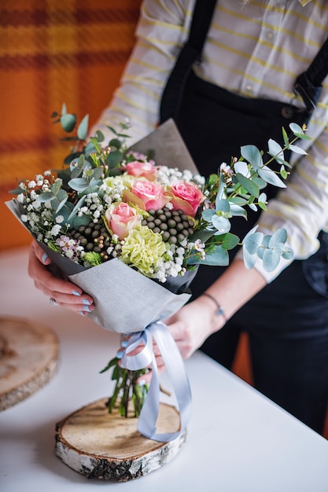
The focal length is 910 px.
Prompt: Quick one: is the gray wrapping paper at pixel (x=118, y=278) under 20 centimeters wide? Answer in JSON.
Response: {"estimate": false}

